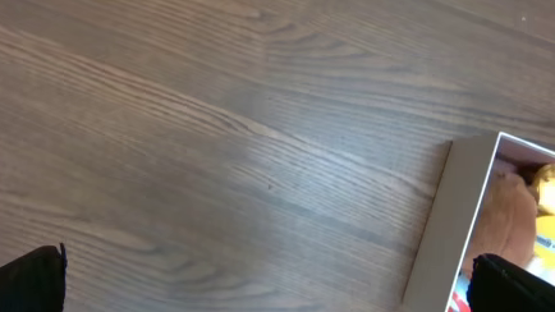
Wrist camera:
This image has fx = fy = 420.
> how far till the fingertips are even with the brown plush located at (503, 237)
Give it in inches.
8.8
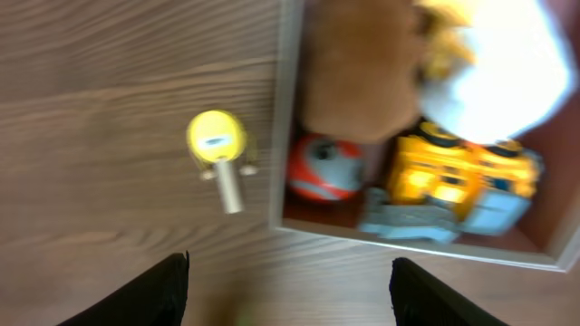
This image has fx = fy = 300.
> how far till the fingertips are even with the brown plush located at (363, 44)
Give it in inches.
4.1
